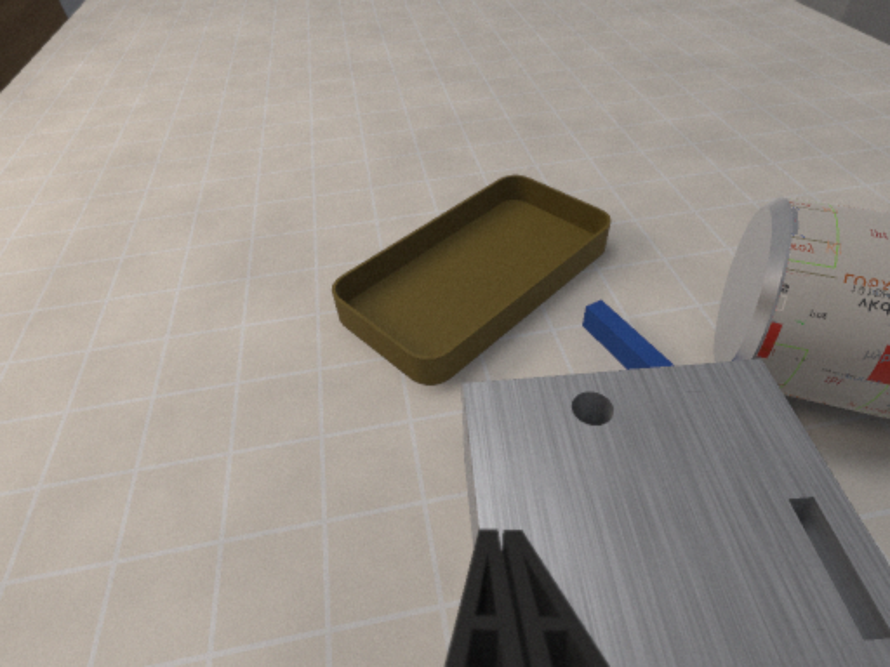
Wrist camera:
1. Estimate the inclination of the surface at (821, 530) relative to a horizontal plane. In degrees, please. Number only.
89
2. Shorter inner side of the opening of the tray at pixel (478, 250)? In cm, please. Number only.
7
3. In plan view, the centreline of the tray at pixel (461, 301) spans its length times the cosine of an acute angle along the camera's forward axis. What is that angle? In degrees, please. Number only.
48
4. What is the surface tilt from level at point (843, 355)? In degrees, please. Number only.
75
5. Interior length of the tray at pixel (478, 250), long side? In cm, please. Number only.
14
